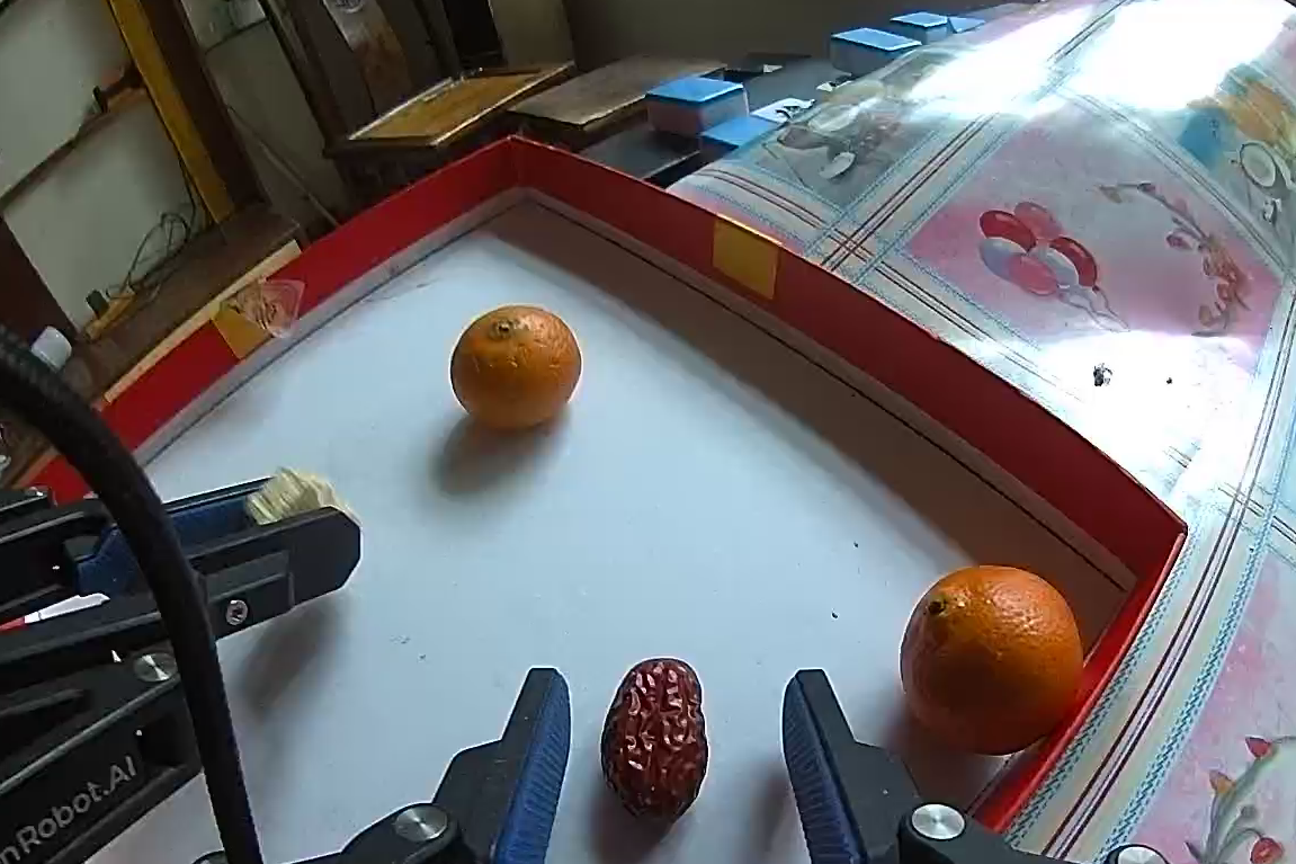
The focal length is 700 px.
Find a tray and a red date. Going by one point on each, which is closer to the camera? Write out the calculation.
Tray: pixel (762, 465), depth ≈ 16.8 cm
Red date: pixel (657, 746), depth ≈ 11.5 cm
Comparison: 11.5 < 16.8
Closer: red date
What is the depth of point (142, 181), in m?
1.277
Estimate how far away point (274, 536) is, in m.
0.122
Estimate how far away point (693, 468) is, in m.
0.170
